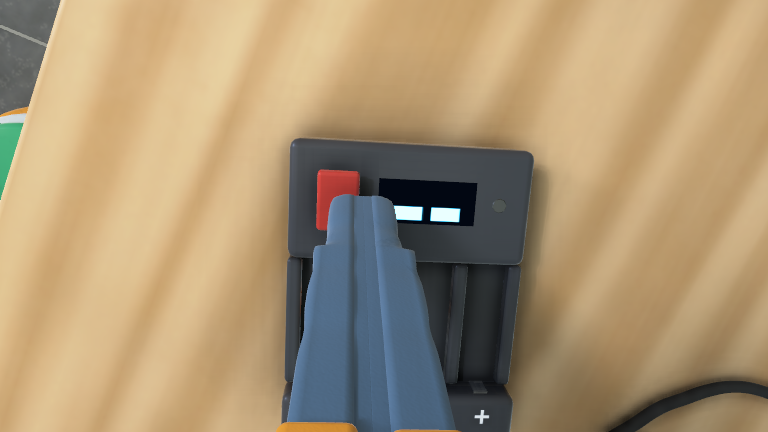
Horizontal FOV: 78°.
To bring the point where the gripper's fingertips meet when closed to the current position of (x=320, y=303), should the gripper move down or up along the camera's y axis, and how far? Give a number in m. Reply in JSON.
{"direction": "down", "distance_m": 0.019}

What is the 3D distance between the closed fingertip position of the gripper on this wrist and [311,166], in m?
0.034

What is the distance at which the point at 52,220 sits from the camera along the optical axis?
0.683 feet

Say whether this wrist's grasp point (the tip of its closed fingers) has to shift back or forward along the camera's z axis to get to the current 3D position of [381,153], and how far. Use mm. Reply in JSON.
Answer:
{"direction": "forward", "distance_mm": 20}

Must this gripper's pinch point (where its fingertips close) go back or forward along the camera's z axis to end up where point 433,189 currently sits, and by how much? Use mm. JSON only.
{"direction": "forward", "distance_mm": 24}

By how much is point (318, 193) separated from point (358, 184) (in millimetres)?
16

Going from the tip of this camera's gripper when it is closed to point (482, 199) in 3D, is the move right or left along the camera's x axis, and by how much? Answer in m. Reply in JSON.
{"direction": "right", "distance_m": 0.048}

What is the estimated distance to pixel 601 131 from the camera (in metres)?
0.220

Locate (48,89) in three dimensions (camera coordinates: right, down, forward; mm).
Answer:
(-140, -53, 198)

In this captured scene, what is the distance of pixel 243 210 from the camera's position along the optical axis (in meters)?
0.214

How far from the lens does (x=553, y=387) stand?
24.3cm

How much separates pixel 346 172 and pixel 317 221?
0.074ft

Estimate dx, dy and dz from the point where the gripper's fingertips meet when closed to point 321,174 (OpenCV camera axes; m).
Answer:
(-0.015, -0.016, 0.010)

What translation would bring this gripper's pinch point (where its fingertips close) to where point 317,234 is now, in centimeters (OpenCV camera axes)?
(-1.9, 0.7, 2.4)

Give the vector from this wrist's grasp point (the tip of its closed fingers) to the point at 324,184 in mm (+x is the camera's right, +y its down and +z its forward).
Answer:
(-14, -12, 12)

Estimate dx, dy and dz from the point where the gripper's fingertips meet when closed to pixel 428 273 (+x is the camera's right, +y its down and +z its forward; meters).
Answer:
(0.027, 0.025, 0.039)

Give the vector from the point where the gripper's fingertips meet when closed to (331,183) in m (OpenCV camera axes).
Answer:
(-0.012, -0.013, 0.012)

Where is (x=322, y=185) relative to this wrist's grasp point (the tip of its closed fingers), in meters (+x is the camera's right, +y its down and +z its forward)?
(-0.015, -0.012, 0.012)

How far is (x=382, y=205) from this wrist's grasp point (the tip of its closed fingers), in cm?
1.5
